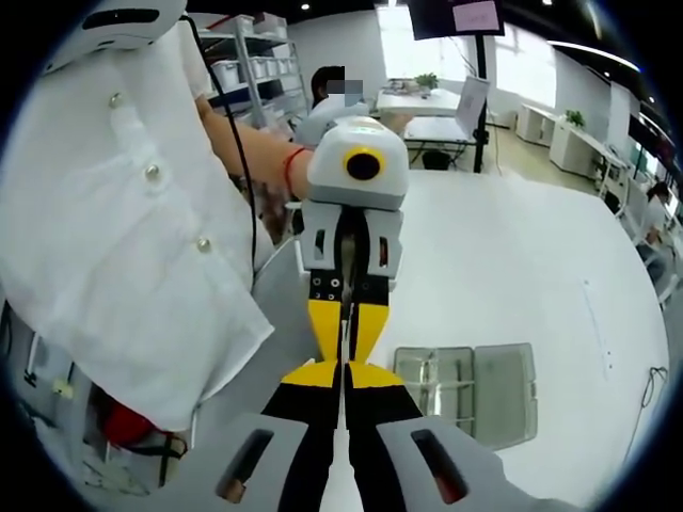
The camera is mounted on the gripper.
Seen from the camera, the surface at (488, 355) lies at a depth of 26.3cm.
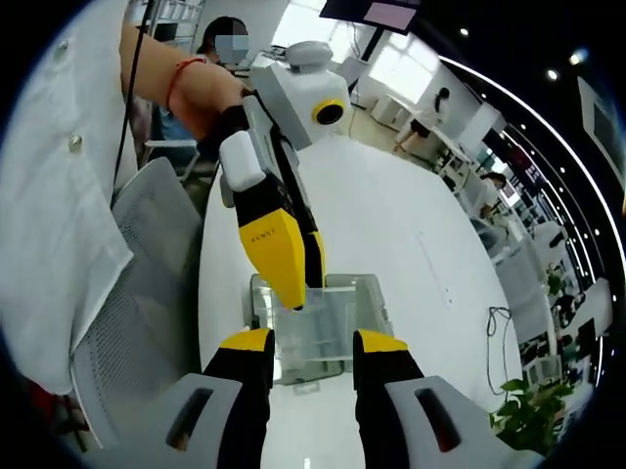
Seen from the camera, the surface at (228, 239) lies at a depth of 34.8cm.
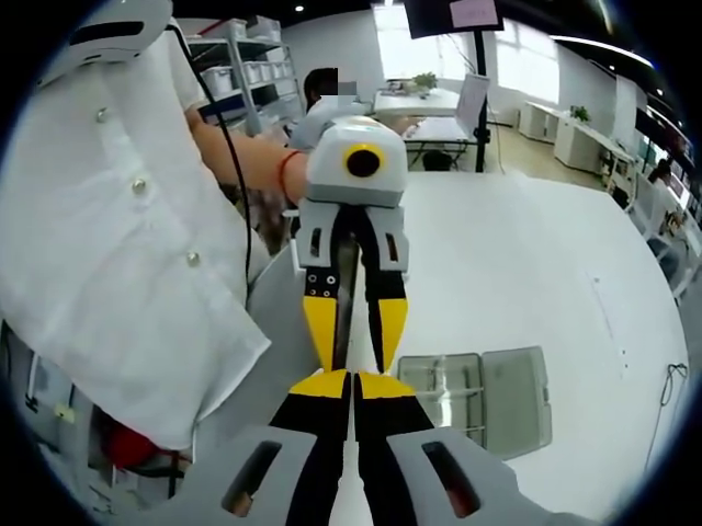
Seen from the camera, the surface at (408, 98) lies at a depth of 205.0cm.
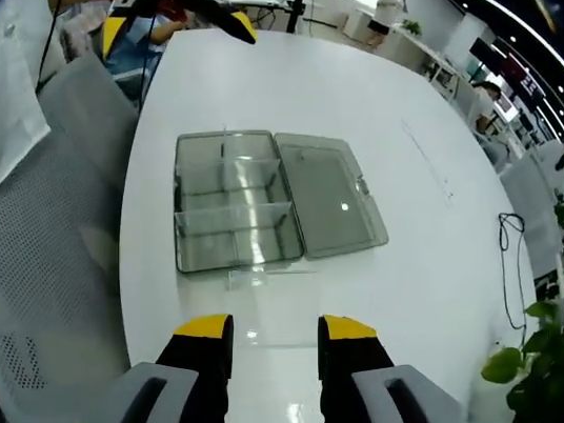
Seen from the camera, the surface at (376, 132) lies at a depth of 40.6cm.
